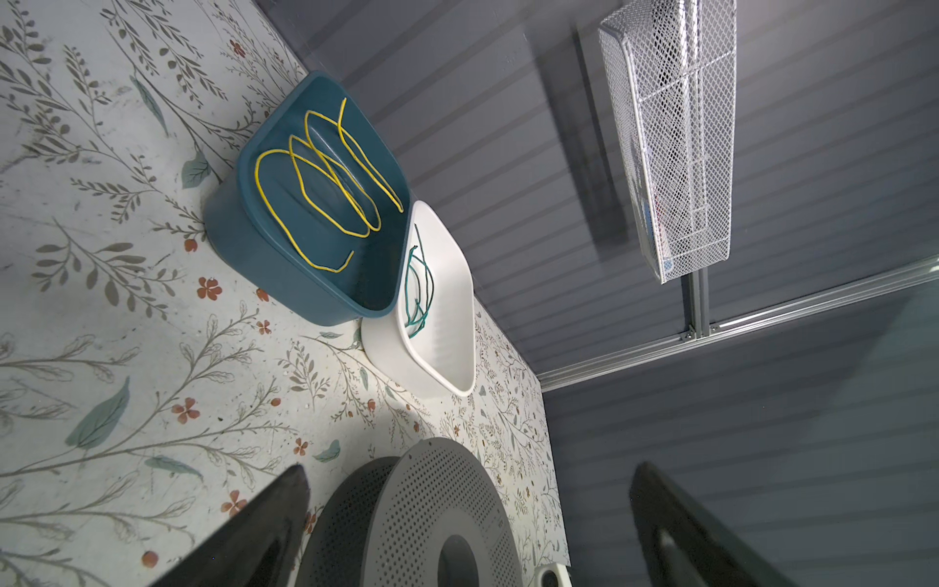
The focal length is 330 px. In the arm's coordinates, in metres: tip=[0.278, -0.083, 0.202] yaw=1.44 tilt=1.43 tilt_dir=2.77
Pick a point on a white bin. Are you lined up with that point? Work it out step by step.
White bin: pixel (448, 339)
Spot straight below the gripper: (121, 570)
Gap right in the image ≈ 0.221 m
Gap up in the image ≈ 0.280 m
Image right, in the arm's axes = (cos(yaw), sin(yaw)) = (cos(1.44), sin(1.44)) = (0.130, 0.991)
Image up, in the arm's axes = (-sin(yaw), cos(yaw)) = (-0.991, 0.130)
Move = gap right × image right + gap up × image up = 0.221 × (0.130, 0.991) + 0.280 × (-0.991, 0.130) = (-0.249, 0.255) m
Target = tip + move = (0.278, -0.083) + (-0.249, 0.255) = (0.029, 0.172) m
Length of the move = √((-0.249)² + 0.255²) = 0.356 m
Lined up (within 0.02 m)? 0.356 ≥ 0.02, so no
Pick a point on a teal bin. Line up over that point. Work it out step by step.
Teal bin: pixel (330, 298)
Spot straight below the gripper: (121, 570)
Gap right in the image ≈ 0.016 m
Gap up in the image ≈ 0.162 m
Image right, in the arm's axes = (cos(yaw), sin(yaw)) = (cos(1.44), sin(1.44)) = (0.130, 0.991)
Image up, in the arm's axes = (-sin(yaw), cos(yaw)) = (-0.991, 0.130)
Move = gap right × image right + gap up × image up = 0.016 × (0.130, 0.991) + 0.162 × (-0.991, 0.130) = (-0.158, 0.037) m
Target = tip + move = (0.278, -0.083) + (-0.158, 0.037) = (0.120, -0.046) m
Length of the move = √((-0.158)² + 0.037²) = 0.162 m
Lined up before moving (within 0.02 m)? 0.162 ≥ 0.02, so no
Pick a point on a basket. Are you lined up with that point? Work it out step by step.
Basket: pixel (666, 41)
Spot straight below the gripper: (121, 570)
Gap right in the image ≈ 0.063 m
Gap up in the image ≈ 0.383 m
Image right, in the arm's axes = (cos(yaw), sin(yaw)) = (cos(1.44), sin(1.44)) = (0.130, 0.991)
Image up, in the arm's axes = (-sin(yaw), cos(yaw)) = (-0.991, 0.130)
Move = gap right × image right + gap up × image up = 0.063 × (0.130, 0.991) + 0.383 × (-0.991, 0.130) = (-0.371, 0.112) m
Target = tip + move = (0.278, -0.083) + (-0.371, 0.112) = (-0.093, 0.029) m
Length of the move = √((-0.371)² + 0.112²) = 0.388 m
Lined up (within 0.02 m)? 0.388 ≥ 0.02, so no
